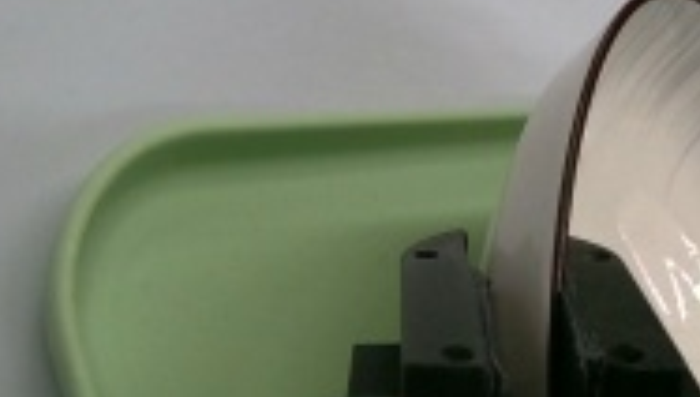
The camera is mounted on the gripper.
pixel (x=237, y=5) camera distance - 18.3 cm
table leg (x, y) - Not found
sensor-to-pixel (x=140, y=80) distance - 16.2 cm
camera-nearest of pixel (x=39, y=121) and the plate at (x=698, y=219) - Pixel (x=39, y=121)
